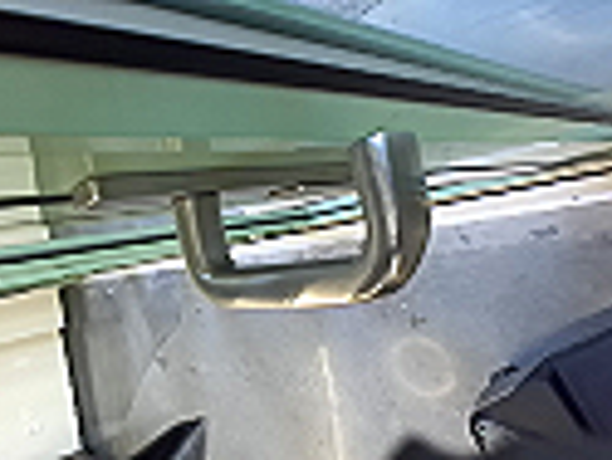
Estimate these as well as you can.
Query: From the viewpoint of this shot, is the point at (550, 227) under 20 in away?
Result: no
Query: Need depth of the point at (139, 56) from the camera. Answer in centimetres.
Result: Depth: 11.4 cm.
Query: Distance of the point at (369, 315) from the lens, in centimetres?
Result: Roughly 152.8 cm.
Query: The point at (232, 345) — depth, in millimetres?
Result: The camera is 2176 mm from the point at (232, 345).
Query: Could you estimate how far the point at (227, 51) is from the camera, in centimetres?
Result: Close to 13.3 cm.
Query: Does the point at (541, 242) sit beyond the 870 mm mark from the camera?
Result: yes
